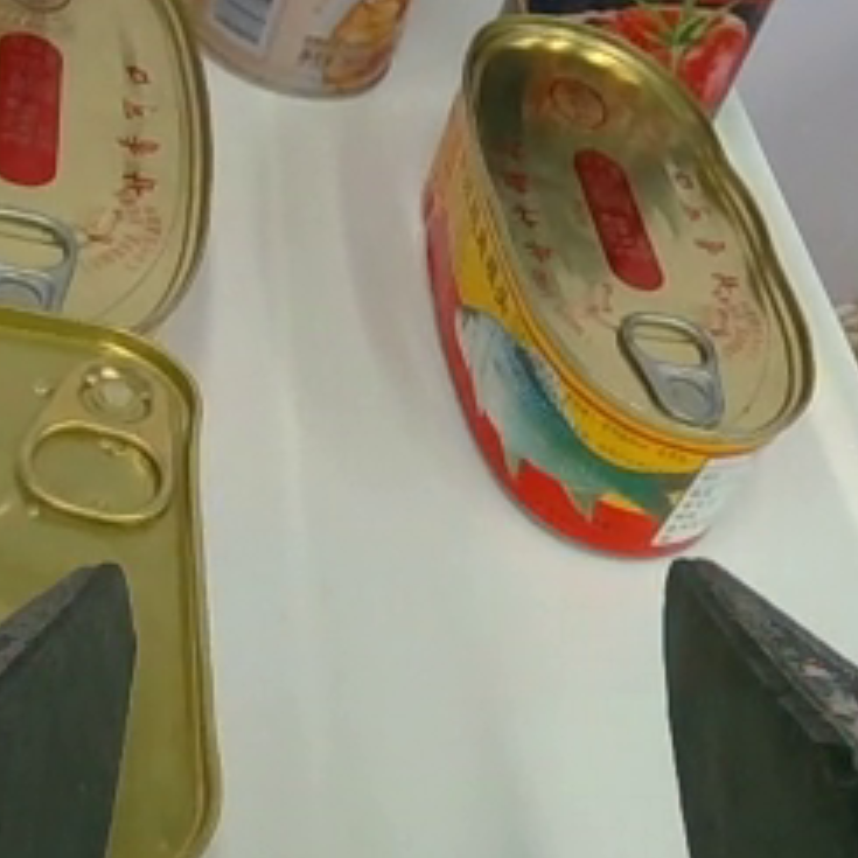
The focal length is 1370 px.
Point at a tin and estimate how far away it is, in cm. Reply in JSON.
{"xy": [621, 327], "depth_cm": 29.0}
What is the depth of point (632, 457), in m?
0.274
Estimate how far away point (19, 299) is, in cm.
23.4
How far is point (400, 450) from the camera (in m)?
0.299
